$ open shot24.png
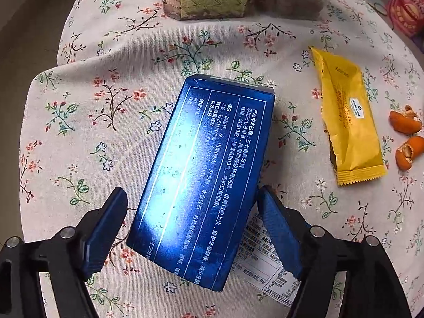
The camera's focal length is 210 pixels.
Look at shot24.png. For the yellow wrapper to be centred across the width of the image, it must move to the left.
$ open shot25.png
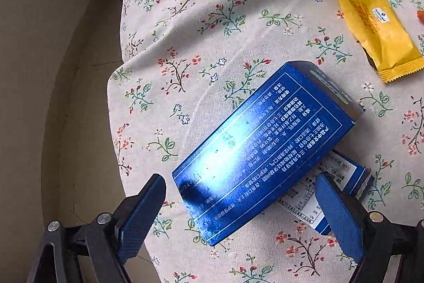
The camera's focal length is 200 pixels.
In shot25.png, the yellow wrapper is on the right.
